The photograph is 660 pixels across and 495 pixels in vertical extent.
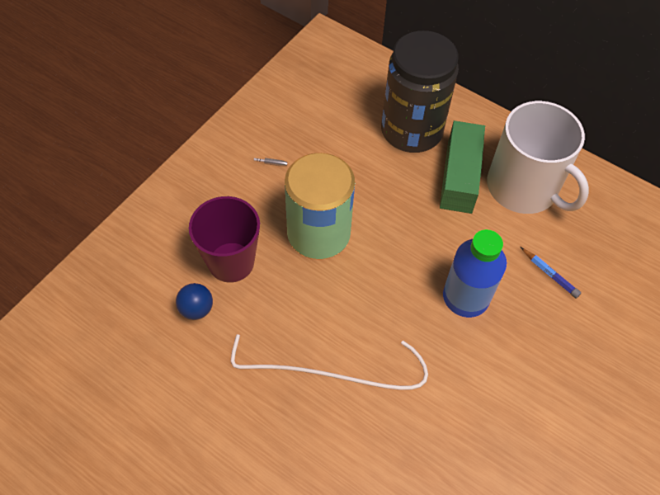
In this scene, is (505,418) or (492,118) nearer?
(505,418)

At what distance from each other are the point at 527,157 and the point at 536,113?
0.083 m

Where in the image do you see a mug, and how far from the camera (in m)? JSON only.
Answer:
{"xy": [530, 175], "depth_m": 0.831}

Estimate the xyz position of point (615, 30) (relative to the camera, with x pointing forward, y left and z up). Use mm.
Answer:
(1048, -403, 306)

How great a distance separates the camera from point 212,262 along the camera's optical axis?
0.788 m

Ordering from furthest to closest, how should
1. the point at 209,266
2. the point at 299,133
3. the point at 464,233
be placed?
1. the point at 299,133
2. the point at 464,233
3. the point at 209,266

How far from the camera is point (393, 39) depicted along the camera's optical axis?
1330 mm

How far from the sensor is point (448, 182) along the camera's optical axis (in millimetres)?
863

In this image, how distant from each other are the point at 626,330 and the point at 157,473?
0.519m

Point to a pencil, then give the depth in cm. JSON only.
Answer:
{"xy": [553, 274], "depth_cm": 84.2}

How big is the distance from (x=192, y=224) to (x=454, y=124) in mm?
344

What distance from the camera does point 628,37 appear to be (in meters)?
1.044

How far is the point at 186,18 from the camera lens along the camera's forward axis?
86.51 inches

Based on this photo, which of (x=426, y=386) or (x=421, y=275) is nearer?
(x=426, y=386)

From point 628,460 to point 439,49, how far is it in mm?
481

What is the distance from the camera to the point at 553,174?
0.827m

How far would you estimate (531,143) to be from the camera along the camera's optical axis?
0.912 m

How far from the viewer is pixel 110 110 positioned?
6.600 ft

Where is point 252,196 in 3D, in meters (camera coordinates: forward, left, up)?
(0.898, 0.093, 0.061)
